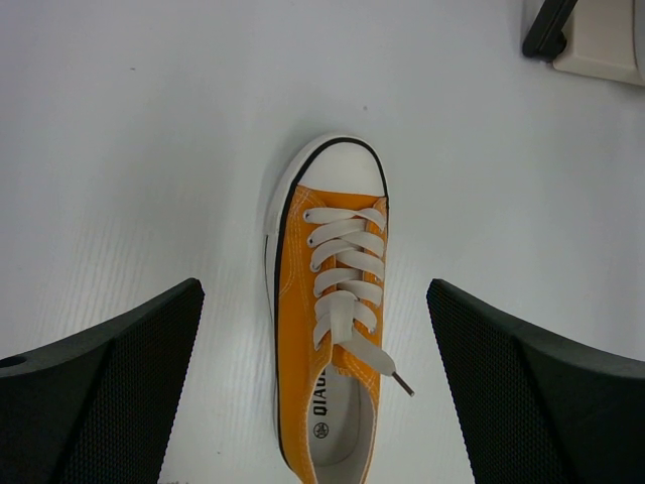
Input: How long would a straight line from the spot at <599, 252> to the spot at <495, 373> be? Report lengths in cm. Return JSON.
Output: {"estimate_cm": 34.9}
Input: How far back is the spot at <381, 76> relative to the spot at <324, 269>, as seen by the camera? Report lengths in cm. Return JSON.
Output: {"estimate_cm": 6.5}
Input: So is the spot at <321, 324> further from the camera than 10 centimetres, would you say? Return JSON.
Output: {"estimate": true}
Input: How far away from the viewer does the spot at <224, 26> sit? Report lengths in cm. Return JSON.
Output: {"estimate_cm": 29.4}
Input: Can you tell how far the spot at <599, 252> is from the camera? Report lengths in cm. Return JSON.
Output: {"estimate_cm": 36.9}
